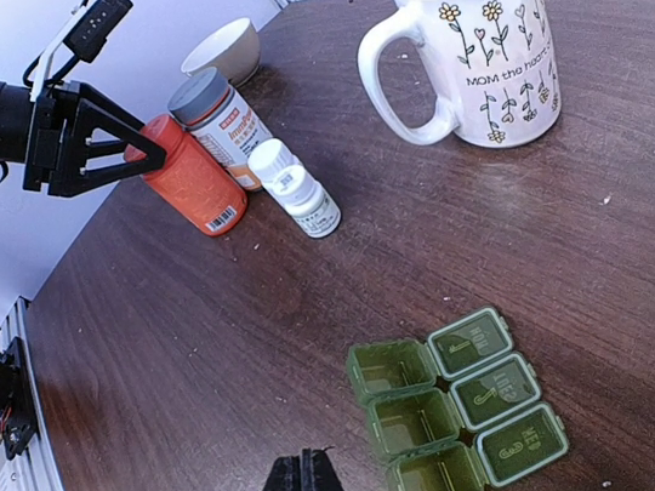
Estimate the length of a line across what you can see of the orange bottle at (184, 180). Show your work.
True span ≈ 5.0 cm
Edge pixels: (166, 199), (209, 155)
Span in the image = √((209 - 166)² + (199 - 155)²) = 62 px
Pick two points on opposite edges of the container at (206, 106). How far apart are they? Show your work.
True span ≈ 4.8 cm
Edge pixels: (208, 149), (251, 108)
Span in the image = √((251 - 208)² + (149 - 108)²) = 59 px
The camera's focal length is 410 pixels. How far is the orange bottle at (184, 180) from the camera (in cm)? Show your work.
Depth = focal length × true span / span in the image = 410 × 5.0 / 62 = 33.1 cm
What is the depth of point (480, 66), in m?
0.19
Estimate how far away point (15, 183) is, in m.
0.53
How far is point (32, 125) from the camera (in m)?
0.22
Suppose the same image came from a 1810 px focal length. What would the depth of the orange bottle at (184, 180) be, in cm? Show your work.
Depth = focal length × true span / span in the image = 1810 × 5.0 / 62 = 146.0 cm
